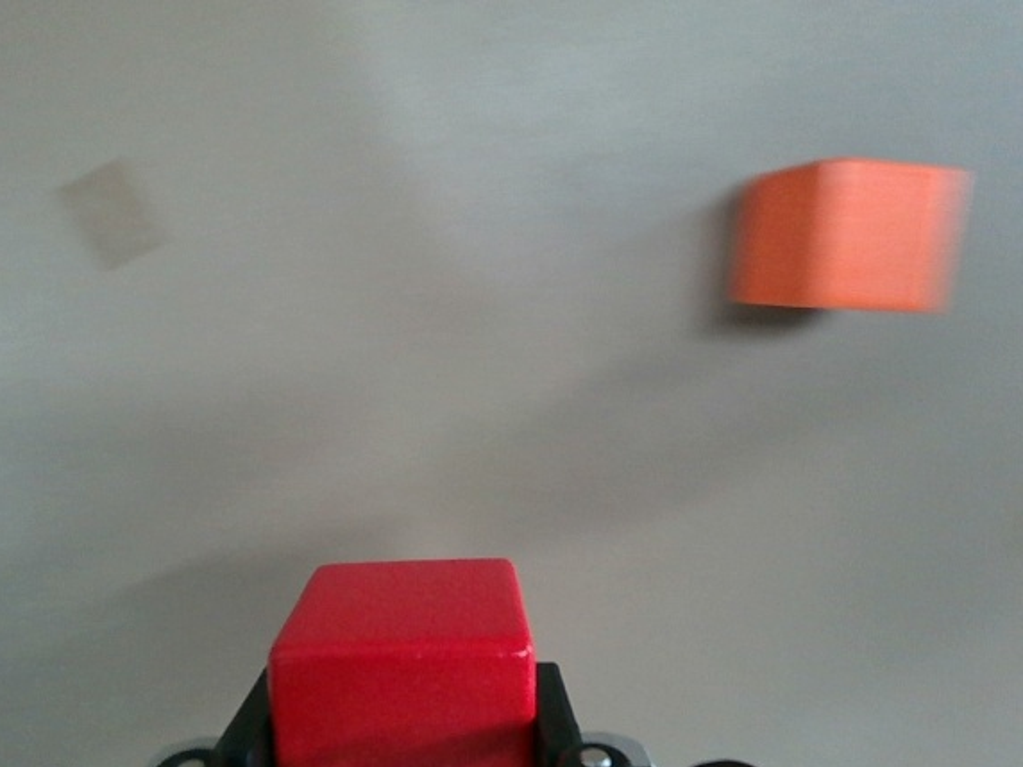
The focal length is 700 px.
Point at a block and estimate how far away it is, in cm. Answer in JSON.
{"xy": [401, 662], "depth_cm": 12.3}
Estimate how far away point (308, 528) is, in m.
0.263
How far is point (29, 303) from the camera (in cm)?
22.7
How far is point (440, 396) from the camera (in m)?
0.263
